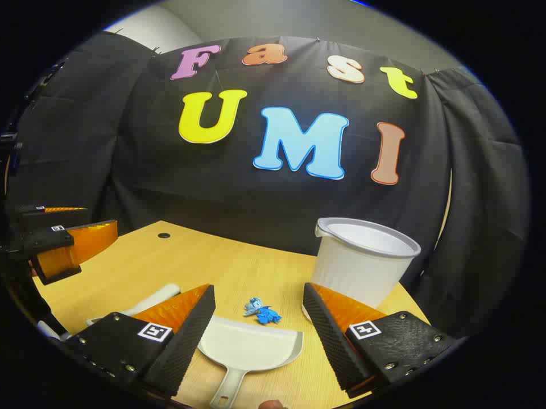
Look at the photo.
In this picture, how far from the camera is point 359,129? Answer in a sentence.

Point 359,129 lies at roughly 61.4 centimeters from the camera.

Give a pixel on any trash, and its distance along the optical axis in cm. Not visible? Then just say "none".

261,313, 32.2 centimeters

